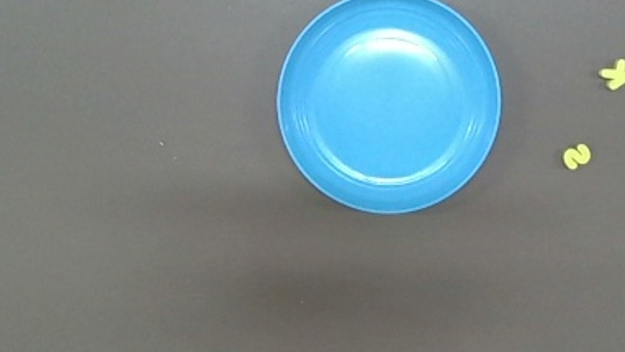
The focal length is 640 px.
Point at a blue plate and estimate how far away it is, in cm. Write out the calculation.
Location: (388, 87)
Endpoints: (278, 101), (499, 101)
Span in the image = 499 − 278 = 221 px
Real span ≈ 19.6 cm
Depth = focal length × real span / span in the image = 640 × 19.6 / 221 = 56.8 cm
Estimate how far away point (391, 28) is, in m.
0.564
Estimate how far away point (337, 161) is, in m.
0.589
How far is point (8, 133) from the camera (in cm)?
59.1
